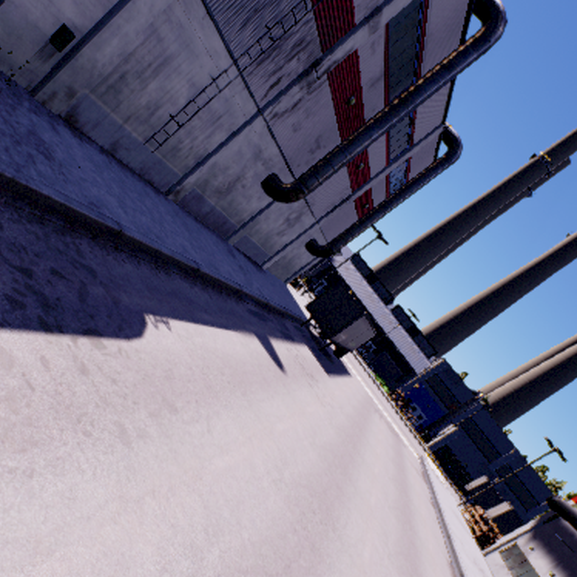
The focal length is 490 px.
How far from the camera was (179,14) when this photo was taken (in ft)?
44.7

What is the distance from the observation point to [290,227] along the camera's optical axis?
3311 centimetres

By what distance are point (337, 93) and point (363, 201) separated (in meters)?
16.2

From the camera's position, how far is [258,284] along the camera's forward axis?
27.2m

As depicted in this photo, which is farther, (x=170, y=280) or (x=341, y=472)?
(x=341, y=472)

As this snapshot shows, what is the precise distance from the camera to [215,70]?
16281mm

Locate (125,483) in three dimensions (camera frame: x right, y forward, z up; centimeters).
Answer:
(-195, 550, -233)

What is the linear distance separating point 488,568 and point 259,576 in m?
33.4

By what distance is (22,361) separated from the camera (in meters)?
5.30

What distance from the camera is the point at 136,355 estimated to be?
320 inches

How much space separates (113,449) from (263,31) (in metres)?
14.7

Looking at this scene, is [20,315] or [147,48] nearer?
[20,315]

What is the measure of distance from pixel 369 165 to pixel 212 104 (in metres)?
17.1

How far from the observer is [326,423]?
754 inches

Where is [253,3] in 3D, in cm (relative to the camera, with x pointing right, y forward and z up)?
(-114, 1514, 825)

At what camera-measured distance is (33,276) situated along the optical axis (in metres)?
6.80

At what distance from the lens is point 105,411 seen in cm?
615

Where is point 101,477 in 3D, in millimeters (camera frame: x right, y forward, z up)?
(-2119, 5179, -2137)

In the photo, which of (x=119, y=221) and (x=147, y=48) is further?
(x=147, y=48)

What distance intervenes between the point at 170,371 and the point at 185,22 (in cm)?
1016

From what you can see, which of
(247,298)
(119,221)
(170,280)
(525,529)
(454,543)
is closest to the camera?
(119,221)

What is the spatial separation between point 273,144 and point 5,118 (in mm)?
14409

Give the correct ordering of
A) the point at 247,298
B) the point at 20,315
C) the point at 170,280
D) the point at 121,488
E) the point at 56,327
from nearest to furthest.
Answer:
the point at 121,488, the point at 20,315, the point at 56,327, the point at 170,280, the point at 247,298
